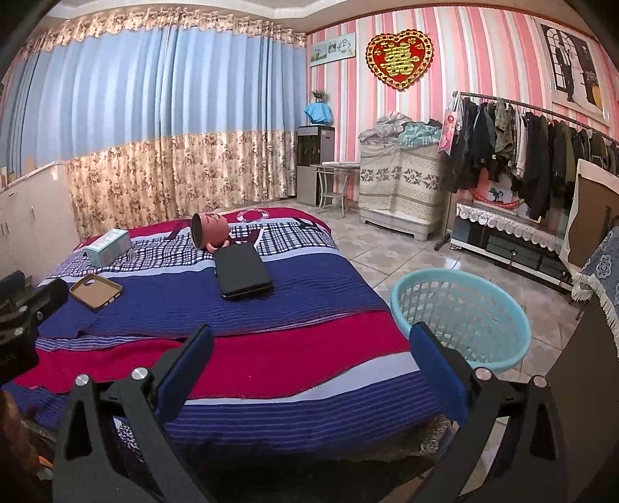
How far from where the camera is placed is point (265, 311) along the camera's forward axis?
304mm

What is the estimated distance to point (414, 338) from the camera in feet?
0.320

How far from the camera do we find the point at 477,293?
0.377m

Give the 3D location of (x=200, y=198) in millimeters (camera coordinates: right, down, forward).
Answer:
(-1252, -629, 2468)

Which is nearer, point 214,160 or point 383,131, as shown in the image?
point 383,131

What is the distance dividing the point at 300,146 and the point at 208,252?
2.807 meters

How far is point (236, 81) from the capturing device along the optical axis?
7.056 feet

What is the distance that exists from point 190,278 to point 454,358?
0.399 m

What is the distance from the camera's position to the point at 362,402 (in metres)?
0.187

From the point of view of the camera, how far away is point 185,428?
0.145 metres

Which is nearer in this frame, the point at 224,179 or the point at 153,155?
the point at 153,155

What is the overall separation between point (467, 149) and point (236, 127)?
2.388 meters

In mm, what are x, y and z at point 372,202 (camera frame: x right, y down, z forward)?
(590, -482, 2170)

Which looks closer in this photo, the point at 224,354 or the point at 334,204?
the point at 224,354

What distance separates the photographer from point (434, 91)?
1.722 metres

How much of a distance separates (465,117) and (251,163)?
2377 mm

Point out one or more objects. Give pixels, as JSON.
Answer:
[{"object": "round light-blue plastic mesh basket", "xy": [460, 309]}]

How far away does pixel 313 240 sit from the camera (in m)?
0.499
